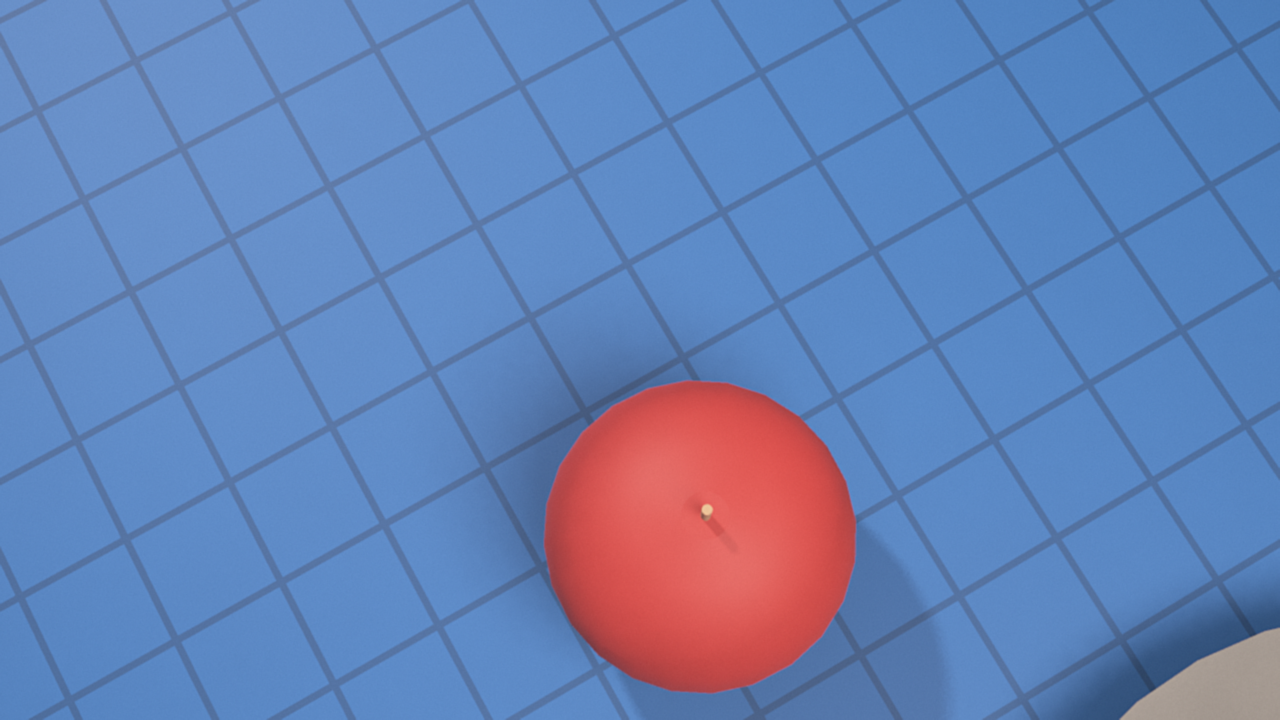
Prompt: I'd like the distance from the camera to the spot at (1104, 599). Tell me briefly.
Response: Roughly 44.7 cm.

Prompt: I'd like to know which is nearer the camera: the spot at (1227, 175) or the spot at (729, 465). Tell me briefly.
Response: The spot at (729, 465), I think.

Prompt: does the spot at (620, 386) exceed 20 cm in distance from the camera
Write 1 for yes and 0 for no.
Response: 1

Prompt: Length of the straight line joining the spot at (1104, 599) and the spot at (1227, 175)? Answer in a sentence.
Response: It's about 13.7 cm.

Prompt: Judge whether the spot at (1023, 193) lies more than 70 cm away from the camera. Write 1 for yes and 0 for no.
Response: 0

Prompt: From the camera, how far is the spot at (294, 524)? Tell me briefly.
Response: Approximately 45.2 cm.

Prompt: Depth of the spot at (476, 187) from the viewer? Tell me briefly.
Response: Close to 47.6 cm.

